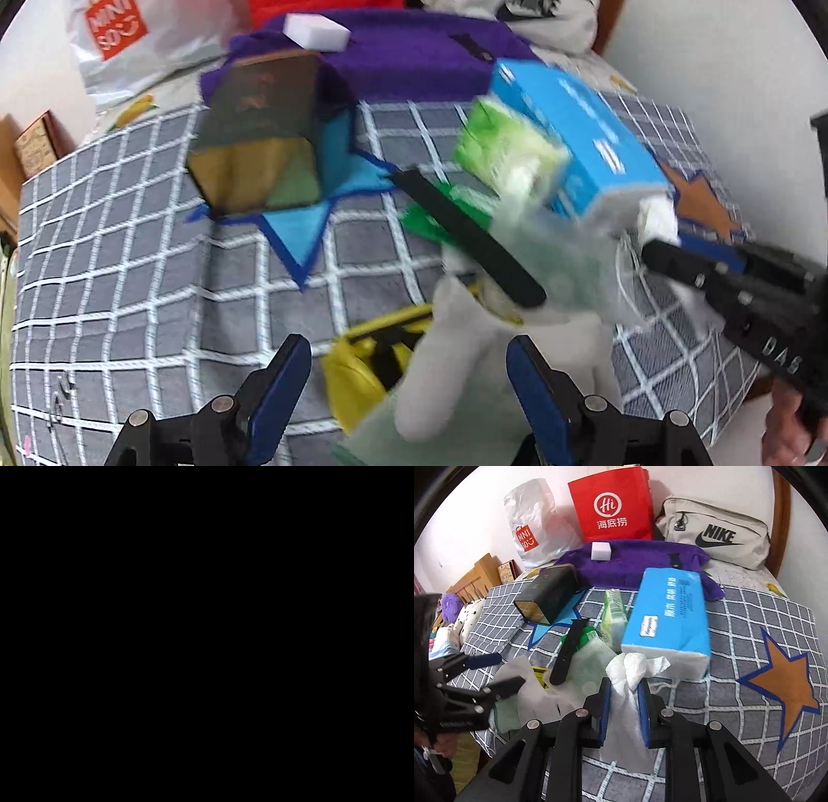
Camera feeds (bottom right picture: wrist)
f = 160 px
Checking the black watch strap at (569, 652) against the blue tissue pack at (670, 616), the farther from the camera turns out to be the black watch strap.
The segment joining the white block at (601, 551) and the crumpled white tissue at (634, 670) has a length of 14.4 inches.
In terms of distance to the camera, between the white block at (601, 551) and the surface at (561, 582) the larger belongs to the white block at (601, 551).
